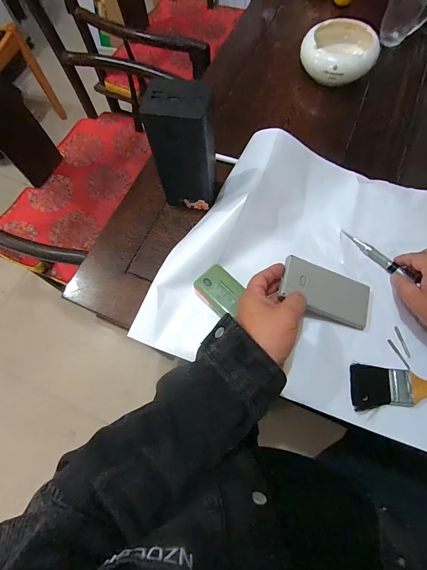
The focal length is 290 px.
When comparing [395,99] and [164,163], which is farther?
[395,99]

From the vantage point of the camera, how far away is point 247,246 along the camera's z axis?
46.3 cm

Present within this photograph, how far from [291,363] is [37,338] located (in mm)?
1309

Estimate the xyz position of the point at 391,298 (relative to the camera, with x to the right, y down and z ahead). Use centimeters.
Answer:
(26.6, 2.0, 43.1)

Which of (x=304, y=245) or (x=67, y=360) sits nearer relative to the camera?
(x=304, y=245)

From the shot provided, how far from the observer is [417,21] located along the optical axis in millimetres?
619

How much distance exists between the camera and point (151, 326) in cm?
43.7

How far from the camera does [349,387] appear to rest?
388 mm

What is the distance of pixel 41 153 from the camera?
2.862 ft

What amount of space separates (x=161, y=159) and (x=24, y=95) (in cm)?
170.0

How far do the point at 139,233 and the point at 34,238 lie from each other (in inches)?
19.59

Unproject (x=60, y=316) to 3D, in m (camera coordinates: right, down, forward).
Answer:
(-0.716, 0.148, 1.353)

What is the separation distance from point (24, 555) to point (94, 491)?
0.058 meters

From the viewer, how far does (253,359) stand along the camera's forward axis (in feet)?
0.978

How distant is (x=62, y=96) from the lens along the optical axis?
1518mm

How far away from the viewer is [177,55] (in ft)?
3.556

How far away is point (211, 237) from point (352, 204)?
24.7 cm

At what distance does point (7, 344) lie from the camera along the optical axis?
1.283 meters

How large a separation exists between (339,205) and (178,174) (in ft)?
0.911

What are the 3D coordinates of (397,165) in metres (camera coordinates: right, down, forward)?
(0.338, -0.219, 0.529)

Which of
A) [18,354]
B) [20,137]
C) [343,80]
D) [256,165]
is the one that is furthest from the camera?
[18,354]

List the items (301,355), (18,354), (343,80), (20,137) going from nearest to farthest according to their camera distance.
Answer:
(301,355) < (343,80) < (20,137) < (18,354)

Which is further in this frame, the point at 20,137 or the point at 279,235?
the point at 20,137
